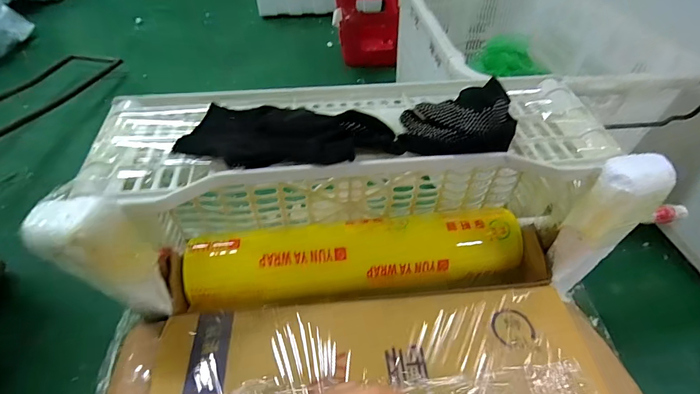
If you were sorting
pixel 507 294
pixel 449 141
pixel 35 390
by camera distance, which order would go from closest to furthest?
pixel 449 141 → pixel 507 294 → pixel 35 390

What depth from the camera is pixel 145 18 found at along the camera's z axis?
182.3cm

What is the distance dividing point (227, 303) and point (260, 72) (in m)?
1.210

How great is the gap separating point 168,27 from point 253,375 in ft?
6.258

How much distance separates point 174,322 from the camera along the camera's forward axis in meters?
0.379

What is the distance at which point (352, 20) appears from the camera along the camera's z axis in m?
1.329

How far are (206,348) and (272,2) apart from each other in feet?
5.742

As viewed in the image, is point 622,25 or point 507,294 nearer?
point 507,294

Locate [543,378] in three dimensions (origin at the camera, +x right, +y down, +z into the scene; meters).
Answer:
(0.181, 0.170, 0.341)

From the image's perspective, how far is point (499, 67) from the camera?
40.75 inches

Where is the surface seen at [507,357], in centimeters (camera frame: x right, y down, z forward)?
(15.4, 15.6, 35.5)

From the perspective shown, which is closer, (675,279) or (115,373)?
(115,373)

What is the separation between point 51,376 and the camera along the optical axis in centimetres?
78.8

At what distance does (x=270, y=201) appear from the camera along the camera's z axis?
494 mm

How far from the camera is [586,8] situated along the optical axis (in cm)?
95.4

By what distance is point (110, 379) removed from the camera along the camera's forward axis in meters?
0.361

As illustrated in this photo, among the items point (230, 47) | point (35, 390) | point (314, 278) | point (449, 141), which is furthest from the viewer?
point (230, 47)

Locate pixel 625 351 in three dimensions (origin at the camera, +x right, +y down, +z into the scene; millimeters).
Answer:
(513, 287, 677)

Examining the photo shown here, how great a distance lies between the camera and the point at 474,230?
462 millimetres

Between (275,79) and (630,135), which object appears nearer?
(630,135)

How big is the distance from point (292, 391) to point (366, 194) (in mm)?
262

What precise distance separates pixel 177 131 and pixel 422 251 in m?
0.312

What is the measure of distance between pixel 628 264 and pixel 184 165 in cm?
87.7
